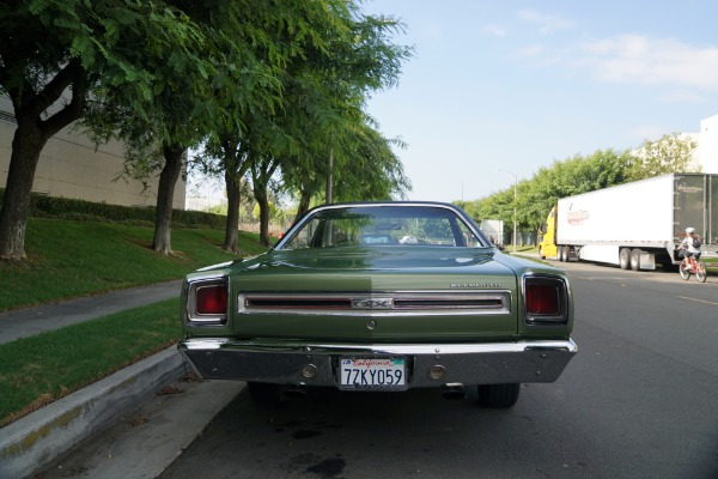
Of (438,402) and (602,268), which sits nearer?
(438,402)

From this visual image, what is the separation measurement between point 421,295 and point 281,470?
1.30m

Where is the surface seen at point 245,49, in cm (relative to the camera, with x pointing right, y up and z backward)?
(-163, 274, -855)

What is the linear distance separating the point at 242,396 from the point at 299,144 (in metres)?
8.77

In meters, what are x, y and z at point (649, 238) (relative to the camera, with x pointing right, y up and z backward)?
(11.19, 0.02, -22.84)

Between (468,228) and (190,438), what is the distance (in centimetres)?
277

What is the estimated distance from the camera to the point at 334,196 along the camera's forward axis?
2784 cm

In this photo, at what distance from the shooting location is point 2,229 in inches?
431

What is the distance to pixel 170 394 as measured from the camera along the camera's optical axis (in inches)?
200

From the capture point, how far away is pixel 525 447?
12.5 feet

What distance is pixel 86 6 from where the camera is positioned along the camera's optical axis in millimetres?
6320

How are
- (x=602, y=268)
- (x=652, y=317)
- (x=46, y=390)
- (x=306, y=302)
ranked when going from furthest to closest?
(x=602, y=268), (x=652, y=317), (x=46, y=390), (x=306, y=302)

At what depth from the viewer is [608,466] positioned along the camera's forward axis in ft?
11.6

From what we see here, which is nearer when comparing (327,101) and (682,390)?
(682,390)

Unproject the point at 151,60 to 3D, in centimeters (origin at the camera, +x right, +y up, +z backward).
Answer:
(-244, 210, -695)

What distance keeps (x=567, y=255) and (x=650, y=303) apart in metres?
22.2

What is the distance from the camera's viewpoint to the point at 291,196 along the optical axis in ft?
103

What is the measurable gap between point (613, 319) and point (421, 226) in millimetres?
5988

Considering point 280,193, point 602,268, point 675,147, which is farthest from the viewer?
point 675,147

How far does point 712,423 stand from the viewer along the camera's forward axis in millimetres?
4371

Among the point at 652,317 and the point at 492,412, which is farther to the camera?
the point at 652,317

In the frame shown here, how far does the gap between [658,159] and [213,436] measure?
40959 millimetres

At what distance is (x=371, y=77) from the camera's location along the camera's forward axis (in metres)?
14.3
